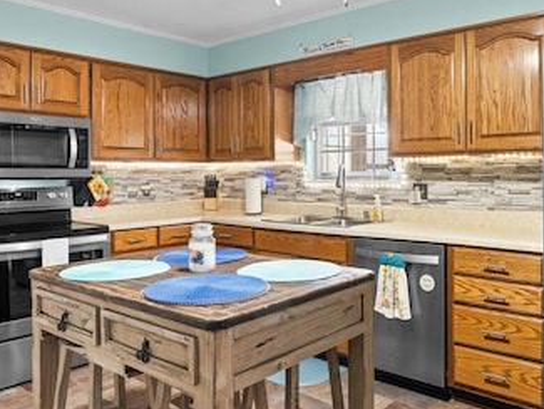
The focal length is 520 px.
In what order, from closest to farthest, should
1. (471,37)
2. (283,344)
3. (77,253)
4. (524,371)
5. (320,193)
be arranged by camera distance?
(283,344) → (524,371) → (471,37) → (77,253) → (320,193)

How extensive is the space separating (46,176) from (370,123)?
7.80ft

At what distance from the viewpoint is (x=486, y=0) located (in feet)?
9.73

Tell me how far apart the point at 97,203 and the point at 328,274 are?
3.02 metres

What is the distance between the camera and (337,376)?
1.94 metres

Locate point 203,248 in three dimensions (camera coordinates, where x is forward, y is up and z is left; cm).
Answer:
(185, -15, 23)

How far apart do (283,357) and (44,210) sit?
299 cm

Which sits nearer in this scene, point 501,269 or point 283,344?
point 283,344

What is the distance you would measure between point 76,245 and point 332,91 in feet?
7.10

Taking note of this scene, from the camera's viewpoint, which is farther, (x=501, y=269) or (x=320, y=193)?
(x=320, y=193)

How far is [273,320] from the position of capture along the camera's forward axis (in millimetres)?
1492

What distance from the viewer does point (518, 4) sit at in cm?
283

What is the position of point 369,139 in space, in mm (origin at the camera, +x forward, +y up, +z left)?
(4059, 515, -781)

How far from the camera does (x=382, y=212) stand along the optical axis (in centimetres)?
377

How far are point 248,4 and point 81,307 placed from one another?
107 inches

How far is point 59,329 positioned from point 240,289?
69 centimetres

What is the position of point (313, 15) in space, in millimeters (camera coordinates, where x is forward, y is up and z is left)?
(3960, 1464, -334)

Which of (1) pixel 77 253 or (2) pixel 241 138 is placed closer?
(1) pixel 77 253

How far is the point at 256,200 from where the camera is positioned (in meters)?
4.54

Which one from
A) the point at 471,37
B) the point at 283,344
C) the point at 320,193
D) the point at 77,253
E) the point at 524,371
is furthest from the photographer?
the point at 320,193

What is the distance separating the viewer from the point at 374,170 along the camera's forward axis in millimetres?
4001

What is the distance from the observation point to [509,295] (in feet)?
8.43

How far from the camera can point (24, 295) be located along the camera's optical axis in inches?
132
